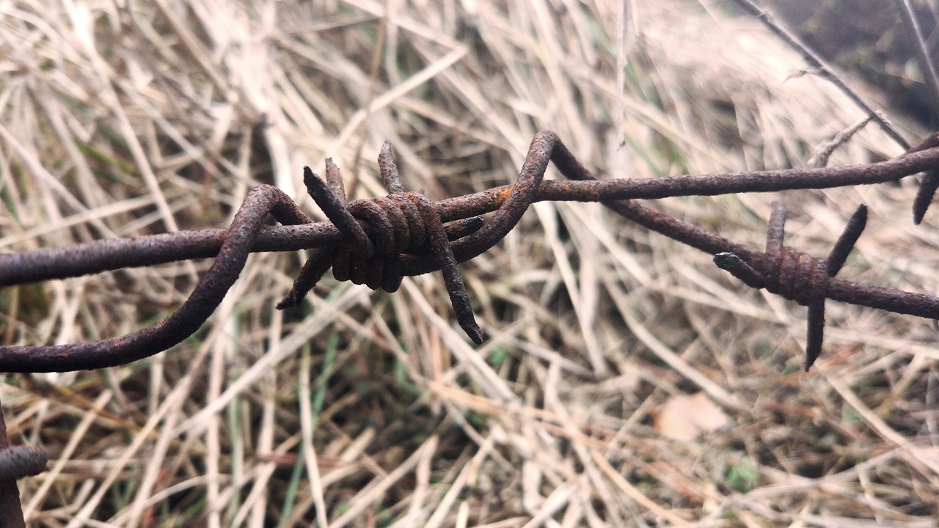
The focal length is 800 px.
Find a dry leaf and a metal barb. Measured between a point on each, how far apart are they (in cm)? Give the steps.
Dry leaf: at (689, 416), depth ≈ 33.0 cm
Metal barb: at (797, 271), depth ≈ 16.5 cm
Difference across the image ≈ 6.5 cm
Depth difference = 33.0 - 16.5 = 16.5 cm
Straight-line distance = √(difference across the image² + depth difference²) = √(6.5² + 16.5²) = 17.7 cm
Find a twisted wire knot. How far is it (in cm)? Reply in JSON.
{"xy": [384, 240], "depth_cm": 14.1}
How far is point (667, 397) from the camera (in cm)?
34.6
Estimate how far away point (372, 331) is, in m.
0.32
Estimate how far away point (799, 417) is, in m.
0.33
